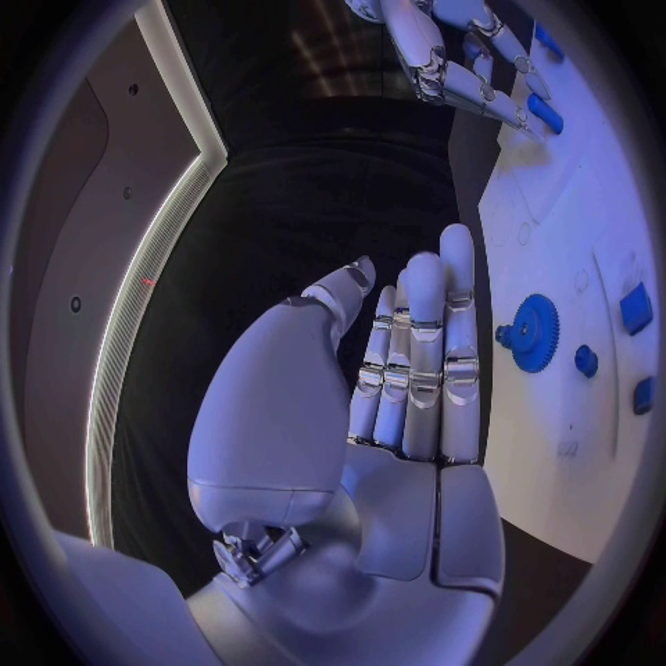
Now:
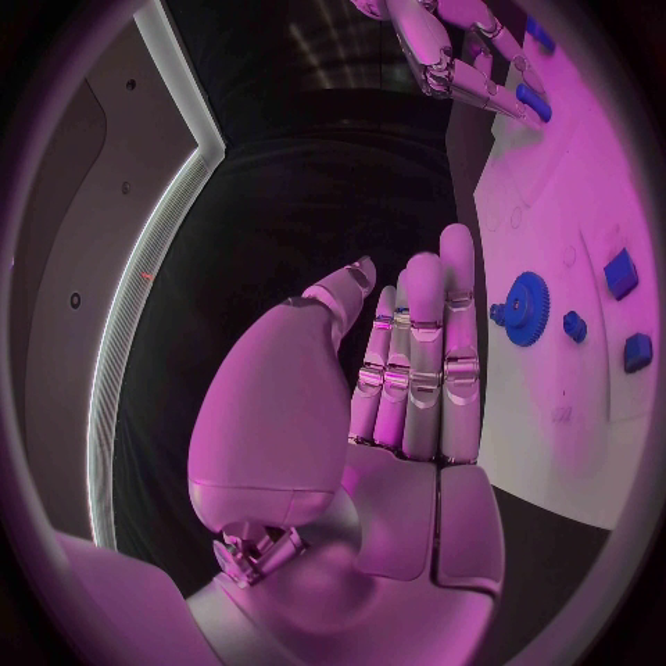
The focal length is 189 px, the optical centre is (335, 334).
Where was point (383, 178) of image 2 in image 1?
[385, 187]
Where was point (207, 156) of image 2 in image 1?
[209, 162]
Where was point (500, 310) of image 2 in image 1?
[506, 332]
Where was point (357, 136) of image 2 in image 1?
[359, 145]
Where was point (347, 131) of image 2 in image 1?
[349, 139]
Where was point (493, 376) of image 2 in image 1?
[497, 400]
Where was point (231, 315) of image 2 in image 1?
[230, 325]
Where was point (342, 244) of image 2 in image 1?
[343, 255]
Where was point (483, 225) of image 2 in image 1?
[489, 240]
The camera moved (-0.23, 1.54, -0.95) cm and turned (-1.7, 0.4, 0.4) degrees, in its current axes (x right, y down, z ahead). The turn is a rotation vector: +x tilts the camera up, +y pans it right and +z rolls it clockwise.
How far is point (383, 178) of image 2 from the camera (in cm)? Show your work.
Same point in image 1: (385, 187)
Lens distortion: too large to triangulate
Estimated depth ~ 73.5 cm
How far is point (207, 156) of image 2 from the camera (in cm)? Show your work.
Same point in image 1: (209, 162)
Lens distortion: too large to triangulate
Estimated depth ~ 95.2 cm
